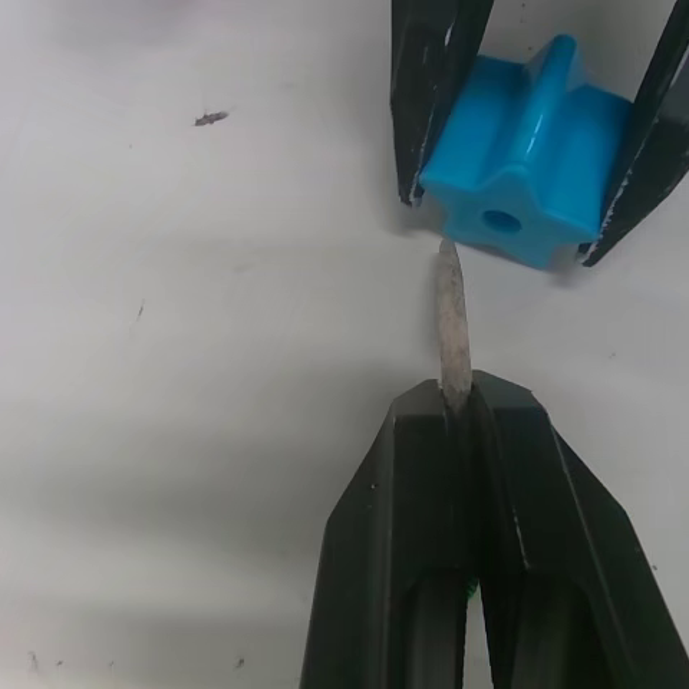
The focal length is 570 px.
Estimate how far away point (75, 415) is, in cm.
11.2
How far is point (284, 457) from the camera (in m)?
0.11
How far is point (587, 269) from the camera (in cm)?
11.6
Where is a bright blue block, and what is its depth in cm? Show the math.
Pixel: (521, 161)
Endpoints: (495, 247), (565, 36)
Size in the image = √((565 − 495)² + (247 − 36)²) = 222 px
Real size ≈ 3.8 cm
Depth = focal length × real size / size in the image = 570 × 3.8 / 222 = 9.8 cm
